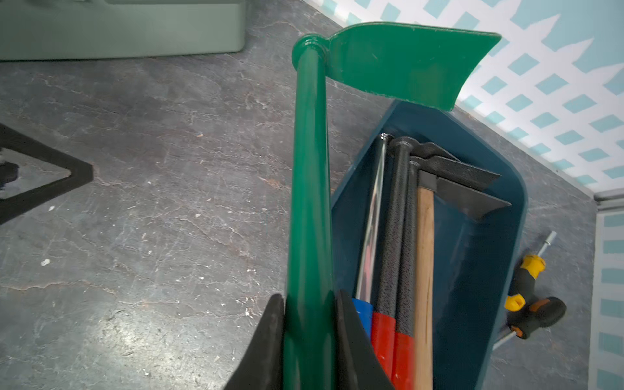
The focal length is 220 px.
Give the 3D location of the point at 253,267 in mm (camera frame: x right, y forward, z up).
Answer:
(-72, 297, -97)

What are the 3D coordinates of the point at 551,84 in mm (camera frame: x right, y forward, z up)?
(436, 388, 176)

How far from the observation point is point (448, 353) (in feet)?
0.94

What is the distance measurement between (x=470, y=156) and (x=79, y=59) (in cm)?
61.8

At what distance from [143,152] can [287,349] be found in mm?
333

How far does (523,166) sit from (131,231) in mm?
694

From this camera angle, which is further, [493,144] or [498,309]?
[493,144]

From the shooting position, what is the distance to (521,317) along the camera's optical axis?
0.35 m

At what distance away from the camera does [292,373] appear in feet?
0.25

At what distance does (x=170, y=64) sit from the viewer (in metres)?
0.35

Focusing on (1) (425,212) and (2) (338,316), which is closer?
(2) (338,316)

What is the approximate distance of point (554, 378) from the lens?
0.35 metres

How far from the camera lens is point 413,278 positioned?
0.872ft

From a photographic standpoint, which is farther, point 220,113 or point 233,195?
point 220,113

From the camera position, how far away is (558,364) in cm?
35.5

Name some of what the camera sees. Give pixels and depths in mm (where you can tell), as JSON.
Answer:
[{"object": "small hoe", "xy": [309, 202], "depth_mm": 106}, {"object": "wooden-handled hoe", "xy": [424, 253], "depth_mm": 286}, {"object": "blue grip", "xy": [364, 313]}, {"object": "storage box", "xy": [489, 269], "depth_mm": 311}]

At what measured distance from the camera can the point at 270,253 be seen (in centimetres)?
30.6

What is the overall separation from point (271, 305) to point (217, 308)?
237 mm
